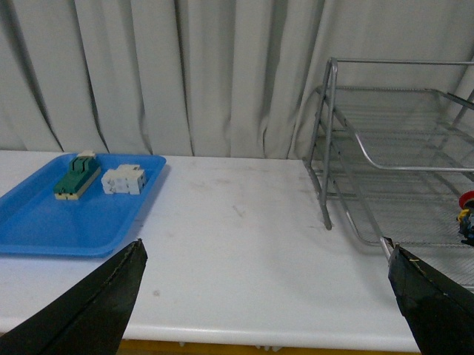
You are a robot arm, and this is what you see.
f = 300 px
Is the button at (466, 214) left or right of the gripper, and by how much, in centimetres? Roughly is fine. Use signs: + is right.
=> +28
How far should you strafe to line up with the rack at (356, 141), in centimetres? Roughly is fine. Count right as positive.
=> +16
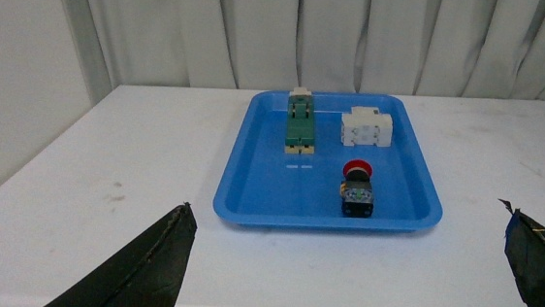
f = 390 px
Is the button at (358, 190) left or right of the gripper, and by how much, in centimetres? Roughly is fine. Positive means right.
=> +5
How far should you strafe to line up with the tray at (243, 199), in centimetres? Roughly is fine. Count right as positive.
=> -9
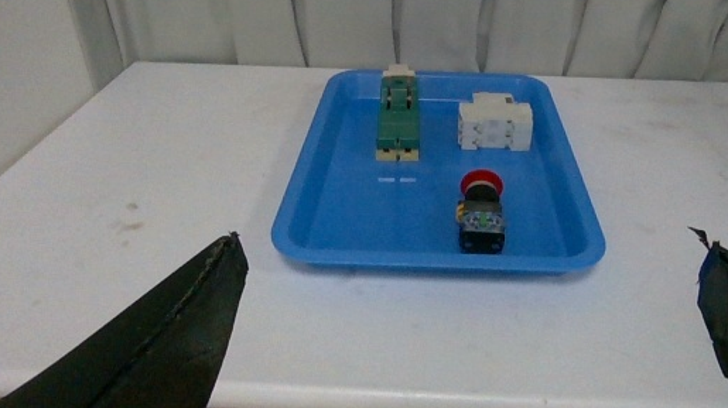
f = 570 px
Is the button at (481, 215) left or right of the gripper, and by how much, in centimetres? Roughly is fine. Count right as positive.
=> +5
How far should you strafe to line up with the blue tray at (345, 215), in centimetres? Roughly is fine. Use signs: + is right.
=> -7
